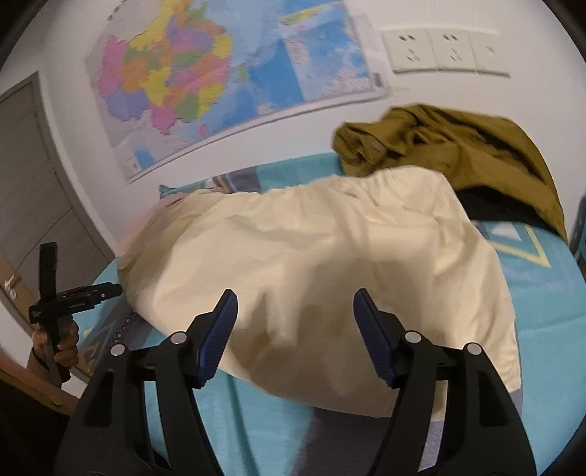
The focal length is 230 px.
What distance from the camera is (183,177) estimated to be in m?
0.601

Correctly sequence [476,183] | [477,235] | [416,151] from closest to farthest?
1. [477,235]
2. [476,183]
3. [416,151]

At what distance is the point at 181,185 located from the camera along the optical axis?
62.6 centimetres

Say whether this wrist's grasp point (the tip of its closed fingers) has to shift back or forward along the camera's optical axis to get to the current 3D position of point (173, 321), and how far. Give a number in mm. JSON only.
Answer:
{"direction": "forward", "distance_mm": 65}

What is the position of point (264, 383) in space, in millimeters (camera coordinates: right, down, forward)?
(-20, 101, 136)

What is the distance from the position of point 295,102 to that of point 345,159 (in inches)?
6.56

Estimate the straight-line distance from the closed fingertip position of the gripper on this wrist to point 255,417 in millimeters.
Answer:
112

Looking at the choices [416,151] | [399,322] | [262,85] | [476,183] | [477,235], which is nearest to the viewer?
[399,322]

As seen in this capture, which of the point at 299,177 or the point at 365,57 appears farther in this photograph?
the point at 299,177

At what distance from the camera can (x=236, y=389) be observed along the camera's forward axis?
0.528 feet

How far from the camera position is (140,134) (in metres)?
0.544

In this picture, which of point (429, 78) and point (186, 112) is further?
point (186, 112)

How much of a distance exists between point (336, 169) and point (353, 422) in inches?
16.14

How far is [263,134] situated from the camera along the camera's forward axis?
0.441 metres

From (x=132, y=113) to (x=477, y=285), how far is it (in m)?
0.858

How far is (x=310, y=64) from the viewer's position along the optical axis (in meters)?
0.315

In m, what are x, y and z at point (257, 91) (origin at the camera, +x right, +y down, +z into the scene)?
(-0.071, -0.301, 0.379)

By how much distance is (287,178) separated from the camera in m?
0.472

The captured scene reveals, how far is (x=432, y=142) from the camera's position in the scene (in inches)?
9.60

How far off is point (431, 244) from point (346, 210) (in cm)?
8.8

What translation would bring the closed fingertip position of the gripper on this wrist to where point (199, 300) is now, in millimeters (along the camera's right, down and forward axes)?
(-91, 20, 69)

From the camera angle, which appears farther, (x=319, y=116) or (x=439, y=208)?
(x=319, y=116)

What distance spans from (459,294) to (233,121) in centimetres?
50.4

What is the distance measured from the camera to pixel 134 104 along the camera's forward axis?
1.539ft

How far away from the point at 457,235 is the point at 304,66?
0.372 m

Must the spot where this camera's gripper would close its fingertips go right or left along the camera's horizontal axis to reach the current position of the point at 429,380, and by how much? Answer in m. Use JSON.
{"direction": "right", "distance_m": 0.040}

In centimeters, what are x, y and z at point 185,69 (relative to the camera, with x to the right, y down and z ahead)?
(-25.4, -40.3, 37.0)
